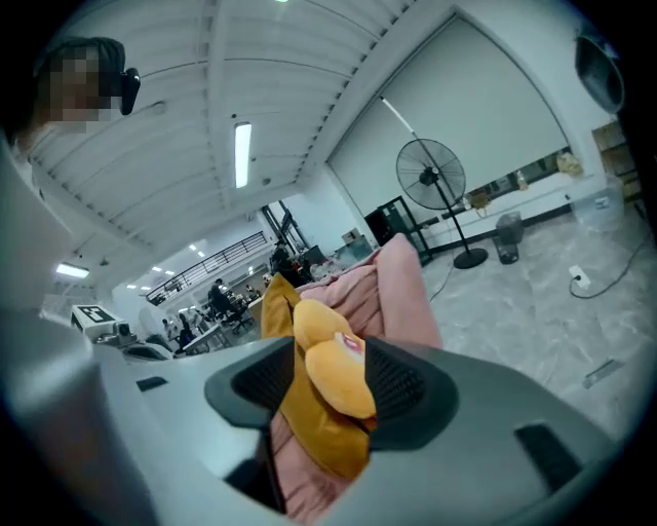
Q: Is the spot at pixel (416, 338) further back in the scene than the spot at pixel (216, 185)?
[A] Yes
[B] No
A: [B]
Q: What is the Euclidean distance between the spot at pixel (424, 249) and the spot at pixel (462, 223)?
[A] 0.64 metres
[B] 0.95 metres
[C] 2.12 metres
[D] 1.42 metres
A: [A]
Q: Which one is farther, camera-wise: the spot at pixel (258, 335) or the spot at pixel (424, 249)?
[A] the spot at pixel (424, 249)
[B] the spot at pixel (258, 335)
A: [B]
